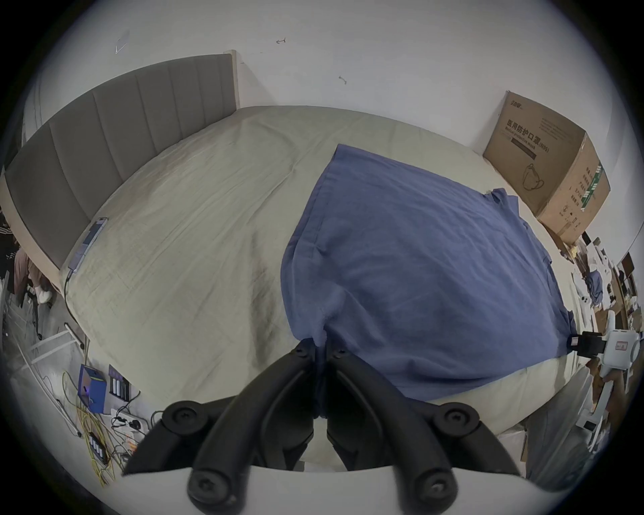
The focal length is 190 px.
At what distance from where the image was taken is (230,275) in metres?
0.199

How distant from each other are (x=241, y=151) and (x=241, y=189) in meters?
0.179

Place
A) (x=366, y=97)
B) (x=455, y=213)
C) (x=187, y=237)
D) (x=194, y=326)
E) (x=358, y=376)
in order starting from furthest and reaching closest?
1. (x=366, y=97)
2. (x=455, y=213)
3. (x=187, y=237)
4. (x=194, y=326)
5. (x=358, y=376)

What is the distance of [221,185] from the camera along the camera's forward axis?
302 millimetres

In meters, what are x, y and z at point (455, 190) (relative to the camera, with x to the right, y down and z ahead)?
(0.317, -0.162, 0.366)

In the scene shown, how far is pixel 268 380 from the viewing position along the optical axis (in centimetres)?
6.5

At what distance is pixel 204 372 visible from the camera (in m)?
0.136

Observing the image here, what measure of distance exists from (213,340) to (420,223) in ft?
1.040

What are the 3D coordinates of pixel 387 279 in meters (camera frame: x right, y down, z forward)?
(0.074, 0.024, 0.208)

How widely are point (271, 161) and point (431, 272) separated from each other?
1.172 ft

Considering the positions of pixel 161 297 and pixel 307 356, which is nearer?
pixel 307 356

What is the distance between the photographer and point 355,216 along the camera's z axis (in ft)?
0.879

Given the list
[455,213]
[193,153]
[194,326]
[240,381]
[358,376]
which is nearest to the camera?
[358,376]

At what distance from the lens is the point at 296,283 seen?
0.631 feet

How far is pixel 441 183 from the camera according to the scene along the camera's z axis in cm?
37.2

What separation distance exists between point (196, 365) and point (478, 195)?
2.121ft

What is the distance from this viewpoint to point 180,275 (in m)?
0.192

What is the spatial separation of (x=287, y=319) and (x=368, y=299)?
3.30 inches

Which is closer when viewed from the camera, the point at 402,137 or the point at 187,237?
the point at 187,237

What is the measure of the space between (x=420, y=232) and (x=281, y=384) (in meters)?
0.268

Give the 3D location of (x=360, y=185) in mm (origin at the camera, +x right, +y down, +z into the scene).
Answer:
(67, -129, 318)

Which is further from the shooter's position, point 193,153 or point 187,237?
point 193,153

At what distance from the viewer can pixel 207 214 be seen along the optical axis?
0.255 meters
